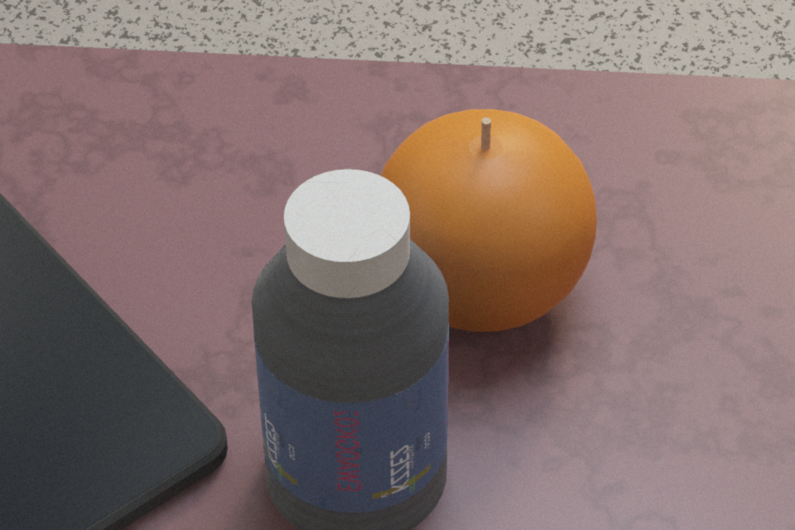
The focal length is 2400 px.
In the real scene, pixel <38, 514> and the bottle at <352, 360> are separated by 10.7 centimetres, point to point.
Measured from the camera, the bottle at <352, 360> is 57.8 centimetres away.
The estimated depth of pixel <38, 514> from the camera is 63.0 centimetres.
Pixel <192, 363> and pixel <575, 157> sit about 12.2 centimetres from each other.
